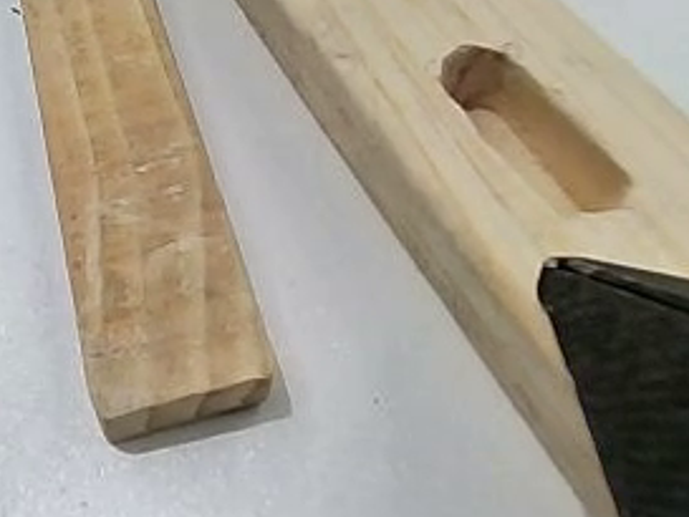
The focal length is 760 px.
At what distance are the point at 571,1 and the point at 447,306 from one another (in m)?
0.077

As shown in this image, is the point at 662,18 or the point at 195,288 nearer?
the point at 195,288

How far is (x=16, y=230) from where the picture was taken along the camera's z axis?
0.126 meters

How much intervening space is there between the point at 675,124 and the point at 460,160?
0.032 m

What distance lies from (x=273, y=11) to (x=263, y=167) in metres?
0.030

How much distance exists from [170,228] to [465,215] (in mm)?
44

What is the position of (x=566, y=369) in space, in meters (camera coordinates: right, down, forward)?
(0.025, 0.013, 0.096)

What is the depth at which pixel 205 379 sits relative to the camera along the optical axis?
105 millimetres

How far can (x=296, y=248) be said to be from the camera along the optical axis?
0.128 m

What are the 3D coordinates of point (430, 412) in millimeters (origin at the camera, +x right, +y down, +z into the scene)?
(12, 22, 115)

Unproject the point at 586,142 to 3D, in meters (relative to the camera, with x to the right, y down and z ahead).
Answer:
(0.035, -0.018, 0.124)

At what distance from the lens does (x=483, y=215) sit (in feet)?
0.377

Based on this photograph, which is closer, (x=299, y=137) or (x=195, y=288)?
(x=195, y=288)

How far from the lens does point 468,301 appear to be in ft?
0.390

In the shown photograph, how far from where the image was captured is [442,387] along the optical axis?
117 millimetres

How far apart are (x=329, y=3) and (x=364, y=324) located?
5.7cm

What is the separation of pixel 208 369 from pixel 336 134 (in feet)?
0.172

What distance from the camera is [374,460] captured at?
0.362 feet

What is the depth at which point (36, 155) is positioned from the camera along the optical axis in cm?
13.5

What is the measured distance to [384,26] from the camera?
0.436ft
